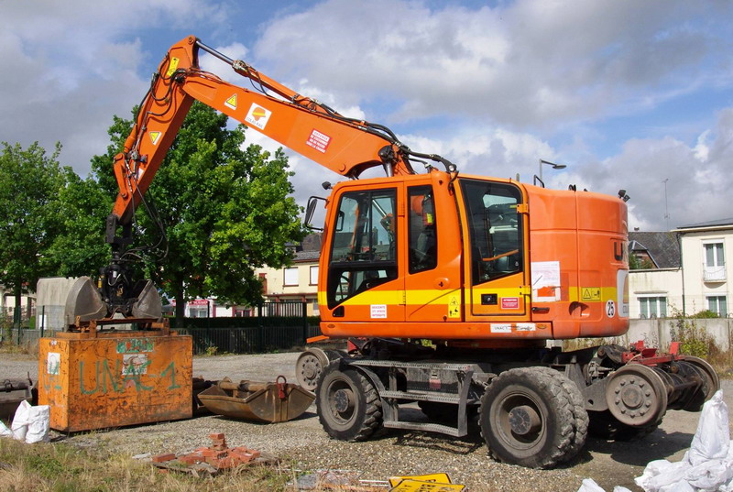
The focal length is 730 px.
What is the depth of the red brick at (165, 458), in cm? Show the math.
Opposite edges: (152, 460), (175, 455)
True size ≈ 24.8 cm
Apparent size = √((175 − 152)² + (460 − 455)²) = 24 px
Distance from the camera = focal length × true size / apparent size = 730 × 24.8 / 24 = 754.3 cm
